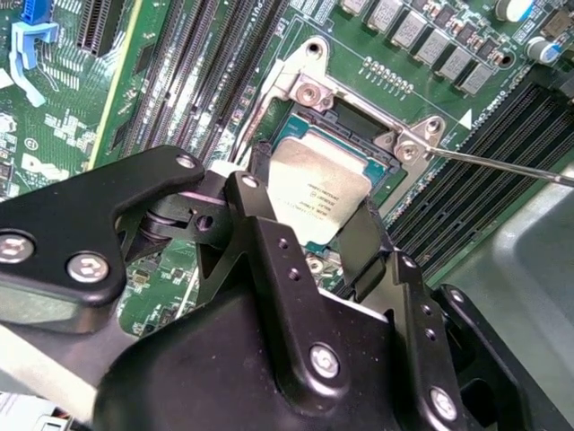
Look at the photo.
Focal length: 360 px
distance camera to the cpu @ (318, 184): 14.2 cm
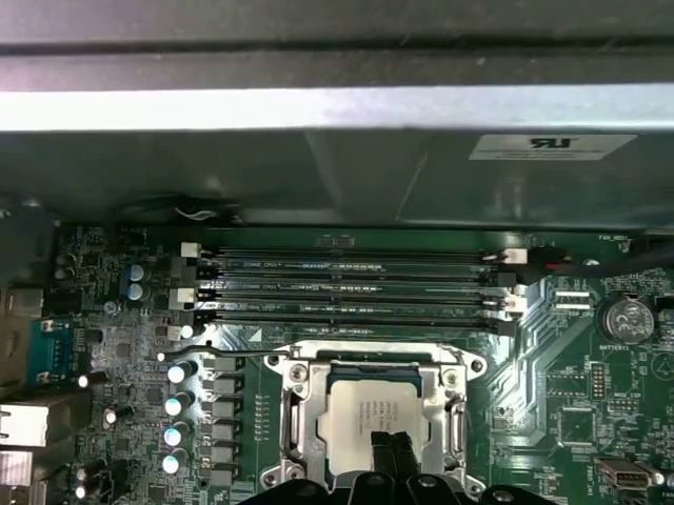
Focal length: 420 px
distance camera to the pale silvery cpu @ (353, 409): 18.5 cm
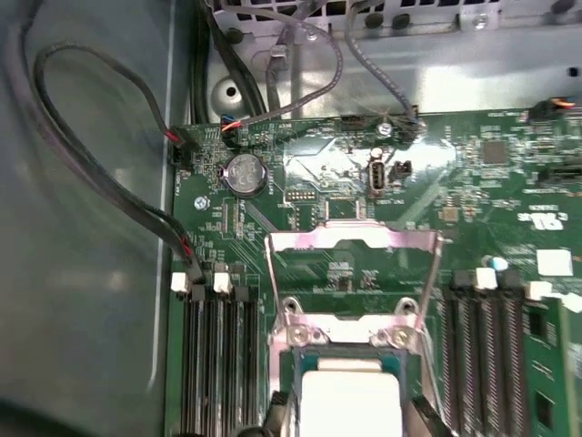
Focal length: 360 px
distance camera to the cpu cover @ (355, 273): 17.4 cm
